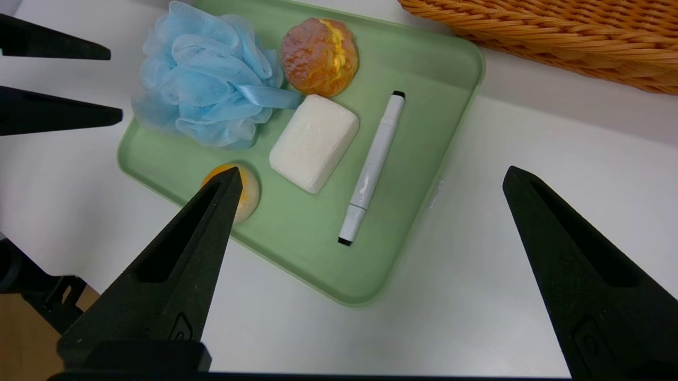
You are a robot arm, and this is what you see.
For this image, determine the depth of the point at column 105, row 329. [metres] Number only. 0.062
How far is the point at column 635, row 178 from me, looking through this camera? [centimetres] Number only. 26.3
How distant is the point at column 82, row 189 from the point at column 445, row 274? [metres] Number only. 0.472
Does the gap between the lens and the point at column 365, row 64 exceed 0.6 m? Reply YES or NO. NO.
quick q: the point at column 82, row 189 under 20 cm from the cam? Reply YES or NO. NO.
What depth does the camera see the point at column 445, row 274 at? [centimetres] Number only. 29.1
